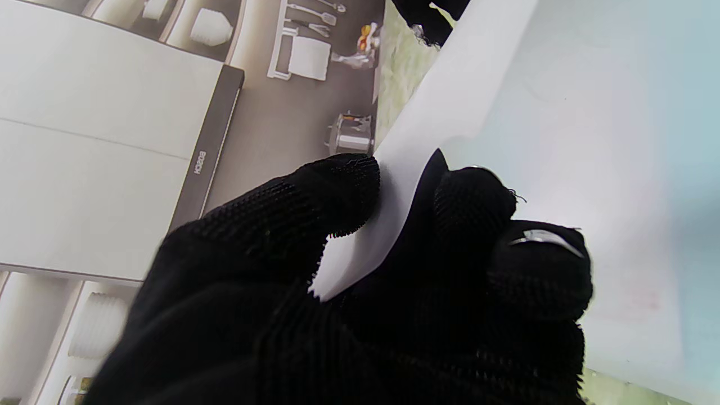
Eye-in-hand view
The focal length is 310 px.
1. Relative to the camera, is pixel (x=703, y=188) farther off than pixel (x=621, y=236)?
no
2. I want to know how far pixel (x=43, y=338) is from the camera.
about 0.478 m
3. Quick check: how far is pixel (x=621, y=236) from pixel (x=682, y=53)?
about 0.082 m
4. Between pixel (x=559, y=279) and pixel (x=199, y=187), which is nearer the lens?
pixel (x=559, y=279)
5. For this image, is the camera closer to pixel (x=100, y=59) or not, when compared with pixel (x=682, y=53)?
no
